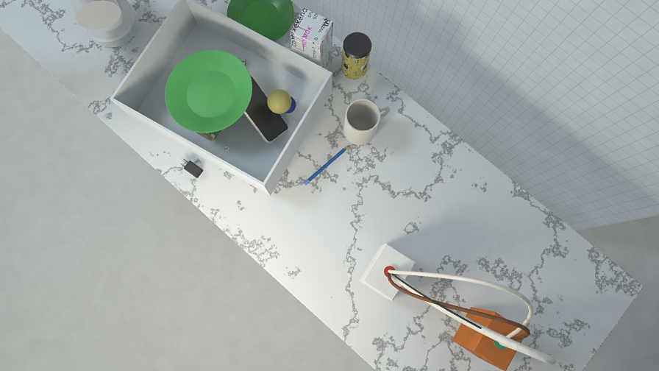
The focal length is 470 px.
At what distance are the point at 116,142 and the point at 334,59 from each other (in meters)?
1.095

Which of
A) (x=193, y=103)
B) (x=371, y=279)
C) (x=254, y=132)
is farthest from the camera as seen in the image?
(x=254, y=132)

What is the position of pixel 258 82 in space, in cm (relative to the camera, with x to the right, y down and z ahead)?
(-17.8, -26.0, 118.1)

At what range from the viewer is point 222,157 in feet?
3.746

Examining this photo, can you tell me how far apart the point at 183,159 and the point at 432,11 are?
780 mm

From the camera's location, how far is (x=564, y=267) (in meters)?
1.101

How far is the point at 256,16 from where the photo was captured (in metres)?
1.214

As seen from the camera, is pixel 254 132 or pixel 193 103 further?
pixel 254 132

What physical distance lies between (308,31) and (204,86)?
27.6 centimetres

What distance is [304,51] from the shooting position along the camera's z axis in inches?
41.88

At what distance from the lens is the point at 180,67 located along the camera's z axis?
1.082 meters

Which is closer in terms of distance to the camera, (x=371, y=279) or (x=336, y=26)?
(x=371, y=279)

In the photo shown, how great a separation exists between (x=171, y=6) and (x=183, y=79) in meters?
0.270

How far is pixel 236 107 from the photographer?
106.2cm

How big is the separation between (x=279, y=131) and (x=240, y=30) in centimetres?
25.0

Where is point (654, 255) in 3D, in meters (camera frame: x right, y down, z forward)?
(1.245, 0.266, 1.797)

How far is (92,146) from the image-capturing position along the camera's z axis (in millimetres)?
1859

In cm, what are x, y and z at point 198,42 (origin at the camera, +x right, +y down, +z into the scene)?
(-33.5, -36.5, 120.0)

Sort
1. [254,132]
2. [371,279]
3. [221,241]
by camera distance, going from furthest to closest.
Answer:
[221,241] > [254,132] > [371,279]

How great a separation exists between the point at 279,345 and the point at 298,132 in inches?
38.53

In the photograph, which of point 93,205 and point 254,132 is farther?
point 93,205

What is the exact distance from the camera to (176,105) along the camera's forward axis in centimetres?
107.0

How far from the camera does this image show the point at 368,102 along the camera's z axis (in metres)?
1.072
